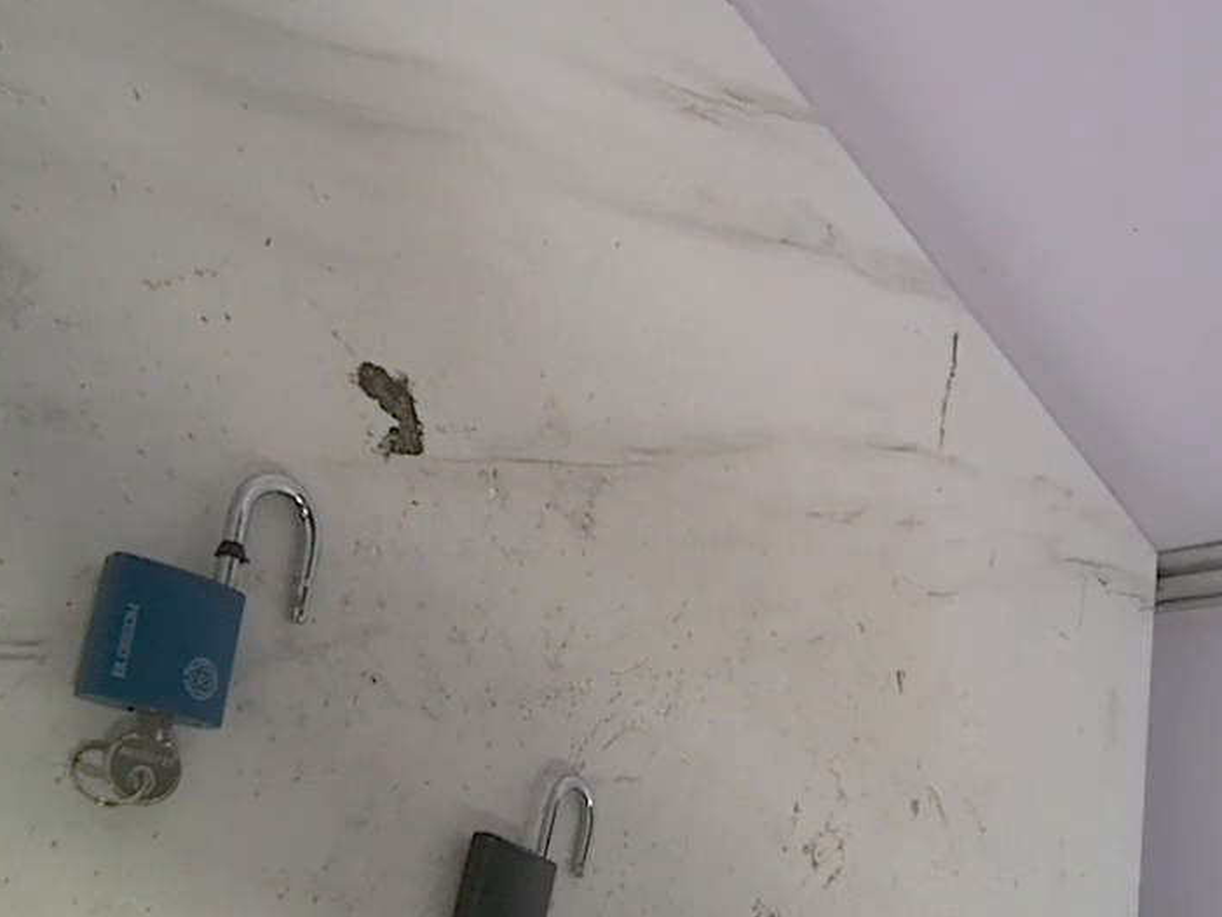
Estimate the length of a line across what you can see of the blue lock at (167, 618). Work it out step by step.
Real size ~ 4.0 cm
Endpoints: (103, 569), (233, 669)
Apparent size = sqrt((233 - 103)**2 + (669 - 569)**2) = 164 px
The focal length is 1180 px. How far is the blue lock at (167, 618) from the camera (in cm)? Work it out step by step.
Distance from the camera = focal length * real size / apparent size = 1180 * 4.0 / 164 = 28.8 cm
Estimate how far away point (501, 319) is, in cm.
41.1
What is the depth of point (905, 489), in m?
0.588
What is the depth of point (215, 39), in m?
0.347
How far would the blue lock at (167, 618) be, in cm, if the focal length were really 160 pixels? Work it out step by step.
Distance from the camera = focal length * real size / apparent size = 160 * 4.0 / 164 = 3.9 cm
